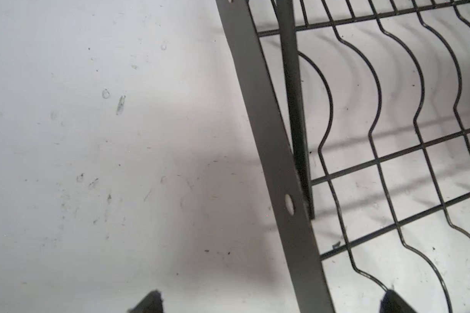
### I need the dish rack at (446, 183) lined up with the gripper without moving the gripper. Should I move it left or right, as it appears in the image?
Left.

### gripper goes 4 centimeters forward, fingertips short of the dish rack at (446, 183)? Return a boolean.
True

